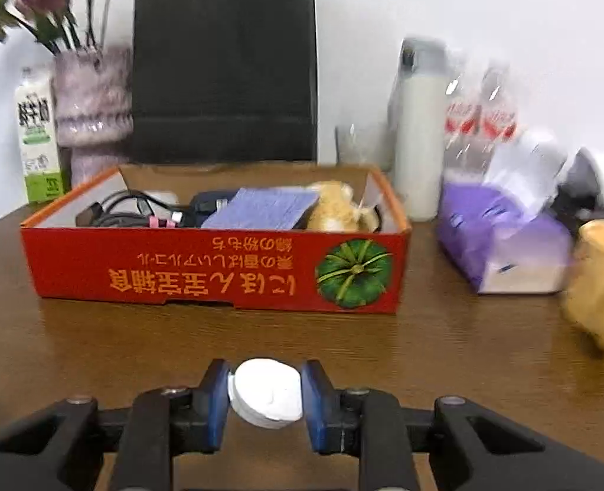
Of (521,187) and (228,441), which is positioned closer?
(228,441)

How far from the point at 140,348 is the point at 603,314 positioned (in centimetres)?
36.4

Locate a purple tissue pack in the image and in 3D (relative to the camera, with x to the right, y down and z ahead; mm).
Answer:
(498, 243), at (172, -4, 358)

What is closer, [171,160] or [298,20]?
[298,20]

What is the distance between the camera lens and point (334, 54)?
61.6cm

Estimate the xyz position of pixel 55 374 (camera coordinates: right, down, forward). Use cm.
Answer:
(-16.9, 8.8, 25.9)

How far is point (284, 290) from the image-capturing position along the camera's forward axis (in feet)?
1.109

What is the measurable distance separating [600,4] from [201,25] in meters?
0.638

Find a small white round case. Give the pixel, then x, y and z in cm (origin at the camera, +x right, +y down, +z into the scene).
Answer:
(267, 393), at (-1.1, 4.7, 13.5)

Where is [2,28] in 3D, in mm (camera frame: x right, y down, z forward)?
(-426, -327, 473)

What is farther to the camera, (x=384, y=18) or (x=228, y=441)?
(x=384, y=18)

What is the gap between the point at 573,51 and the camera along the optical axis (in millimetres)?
561

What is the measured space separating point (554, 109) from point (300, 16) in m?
0.426

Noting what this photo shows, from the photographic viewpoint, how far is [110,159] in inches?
24.01

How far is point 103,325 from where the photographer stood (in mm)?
319

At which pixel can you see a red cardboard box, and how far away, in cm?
[215,271], 33.3 cm

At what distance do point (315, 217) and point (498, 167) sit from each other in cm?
21.5

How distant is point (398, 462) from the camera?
0.067 meters

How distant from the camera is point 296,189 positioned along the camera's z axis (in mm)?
454

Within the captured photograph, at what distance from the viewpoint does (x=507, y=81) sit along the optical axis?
22.45 inches
